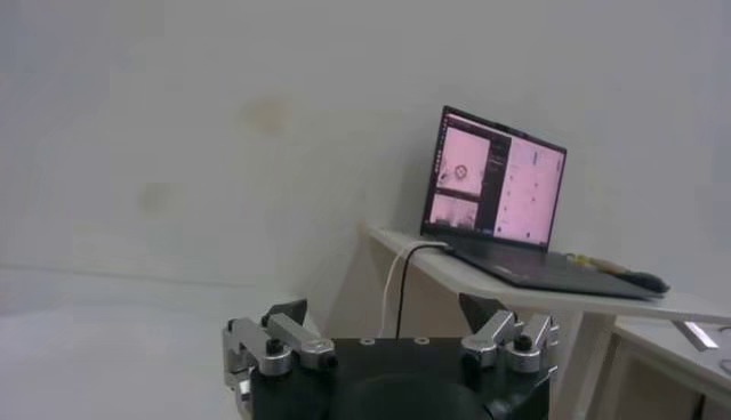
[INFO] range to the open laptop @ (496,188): 784 millimetres
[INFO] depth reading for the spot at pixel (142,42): 585 millimetres
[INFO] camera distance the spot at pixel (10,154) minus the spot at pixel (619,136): -473 millimetres
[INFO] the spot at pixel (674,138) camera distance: 1113 millimetres
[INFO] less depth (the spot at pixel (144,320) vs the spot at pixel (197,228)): The spot at pixel (144,320)
